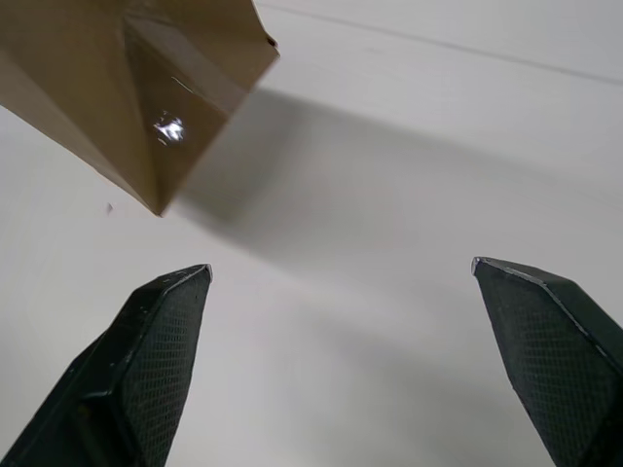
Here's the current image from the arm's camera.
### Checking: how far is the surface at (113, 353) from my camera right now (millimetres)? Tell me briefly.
About 62 millimeters from the camera.

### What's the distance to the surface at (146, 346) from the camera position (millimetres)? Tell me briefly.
About 65 millimeters.

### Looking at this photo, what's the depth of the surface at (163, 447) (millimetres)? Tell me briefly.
Somewhere near 70 millimeters.

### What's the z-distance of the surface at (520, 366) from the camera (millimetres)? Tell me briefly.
About 80 millimeters.

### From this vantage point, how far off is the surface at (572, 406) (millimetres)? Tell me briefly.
Roughly 64 millimeters from the viewpoint.

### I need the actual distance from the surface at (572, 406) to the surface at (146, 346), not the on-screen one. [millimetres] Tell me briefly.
Around 73 millimeters.

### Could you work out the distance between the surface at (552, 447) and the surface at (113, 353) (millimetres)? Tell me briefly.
They're about 79 millimeters apart.

